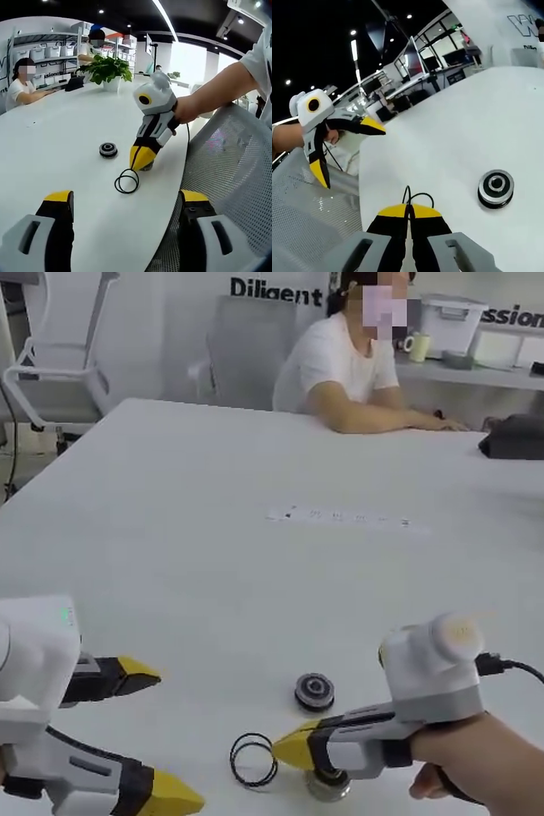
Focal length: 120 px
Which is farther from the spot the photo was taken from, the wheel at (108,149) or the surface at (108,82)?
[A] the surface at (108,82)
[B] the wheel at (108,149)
[A]
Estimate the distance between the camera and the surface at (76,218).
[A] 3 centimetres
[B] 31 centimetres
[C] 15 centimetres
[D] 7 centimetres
[C]
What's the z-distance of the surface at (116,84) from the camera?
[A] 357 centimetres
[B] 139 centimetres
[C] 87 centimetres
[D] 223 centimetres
[C]
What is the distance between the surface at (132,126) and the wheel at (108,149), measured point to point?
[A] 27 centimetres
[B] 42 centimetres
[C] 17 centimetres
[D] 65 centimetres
[C]
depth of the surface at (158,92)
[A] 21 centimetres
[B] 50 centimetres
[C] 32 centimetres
[A]
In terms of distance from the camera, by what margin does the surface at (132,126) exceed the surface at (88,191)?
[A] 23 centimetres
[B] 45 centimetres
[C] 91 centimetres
[A]
